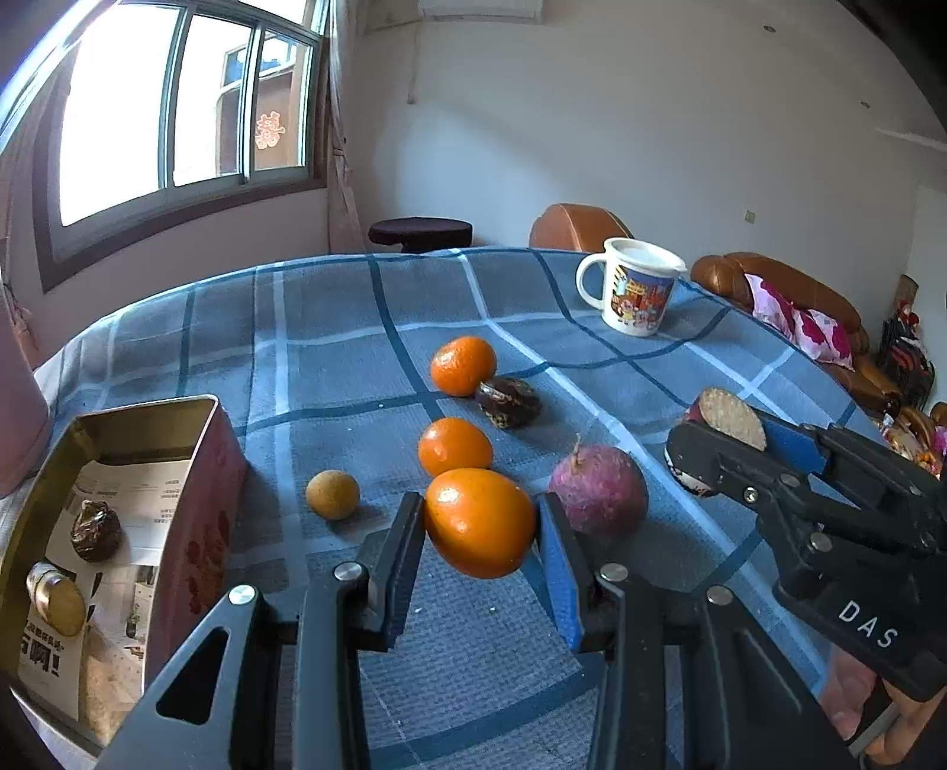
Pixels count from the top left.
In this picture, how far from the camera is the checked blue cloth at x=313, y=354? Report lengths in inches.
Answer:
11.3 inches
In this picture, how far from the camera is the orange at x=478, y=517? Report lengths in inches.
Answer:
4.0 inches
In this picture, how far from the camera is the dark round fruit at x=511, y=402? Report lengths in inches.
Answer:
8.9 inches
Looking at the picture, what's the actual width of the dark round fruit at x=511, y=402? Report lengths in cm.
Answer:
3.3 centimeters
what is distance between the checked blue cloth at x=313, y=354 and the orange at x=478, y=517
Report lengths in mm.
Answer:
242 millimeters
